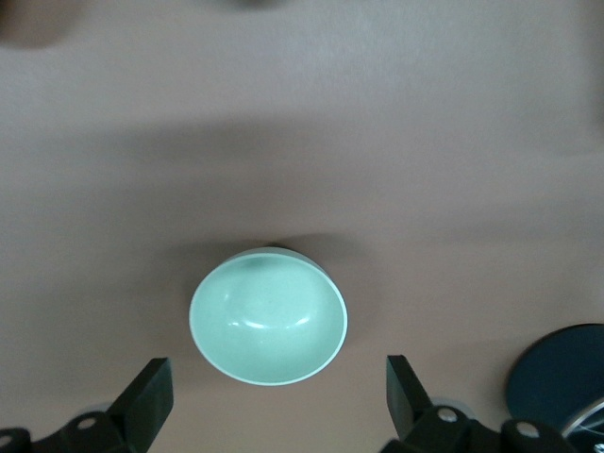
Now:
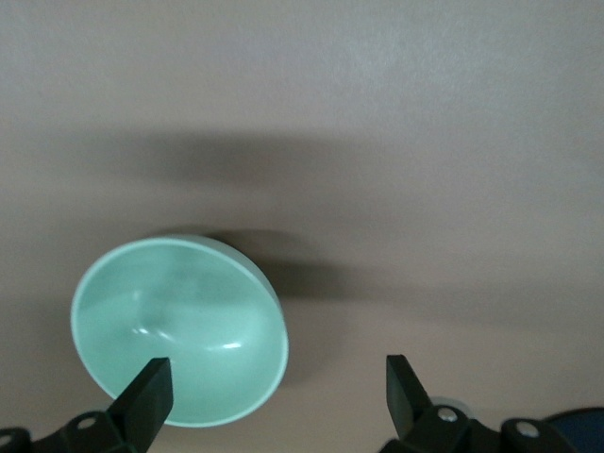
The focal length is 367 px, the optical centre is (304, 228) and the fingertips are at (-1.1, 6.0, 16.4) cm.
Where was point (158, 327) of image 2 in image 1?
[244, 319]
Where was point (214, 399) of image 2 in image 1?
[296, 363]
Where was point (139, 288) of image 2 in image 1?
[228, 291]
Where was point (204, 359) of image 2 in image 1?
[284, 336]
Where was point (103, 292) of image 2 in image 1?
[206, 301]
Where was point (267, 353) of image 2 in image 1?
[330, 322]
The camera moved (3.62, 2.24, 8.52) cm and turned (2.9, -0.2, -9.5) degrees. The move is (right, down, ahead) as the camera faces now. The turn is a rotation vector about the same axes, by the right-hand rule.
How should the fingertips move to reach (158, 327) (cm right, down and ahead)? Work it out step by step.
Match in image 1: (244, 319)
Lens distortion: small
Without the rotation = (244, 319) rotated by (-2.9, 0.2, 9.5) degrees = (229, 328)
Shift in x = 229 - 158 = 71 px
Pixels from centre = 229 - 304 = -75 px
Depth = (focal length × move right - pixels from centre × move ahead) / shift = (367 × 3.62 - (-75) × 8.52) / 71 = (1328.54 - (-639)) / 71 = 1967.54 / 71 = 27.7 cm
Right of the camera ≈ -11.1 cm
Down from the camera ≈ 7.6 cm
From the fingertips = (right, down, depth) - fingertips = (-11.1, 7.6, 27.7) - (-1.1, 6.0, 16.4) = (-10.0, 1.6, 11.3) cm
Between the fingers? no
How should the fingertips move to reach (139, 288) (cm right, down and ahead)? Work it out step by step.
Match in image 1: (228, 291)
Lens distortion: small
Without the rotation = (228, 291) rotated by (-2.9, 0.2, 9.5) degrees = (218, 297)
Shift in x = 218 - 139 = 79 px
Pixels from centre = 218 - 304 = -86 px
Depth = (focal length × move right - pixels from centre × move ahead) / shift = (367 × 3.62 - (-86) × 8.52) / 79 = (1328.54 - (-732.72)) / 79 = 2061.26 / 79 = 26.1 cm
Right of the camera ≈ -11.9 cm
Down from the camera ≈ 4.3 cm
From the fingertips = (right, down, depth) - fingertips = (-11.9, 4.3, 26.1) - (-1.1, 6.0, 16.4) = (-10.8, -1.7, 9.7) cm
Between the fingers? no
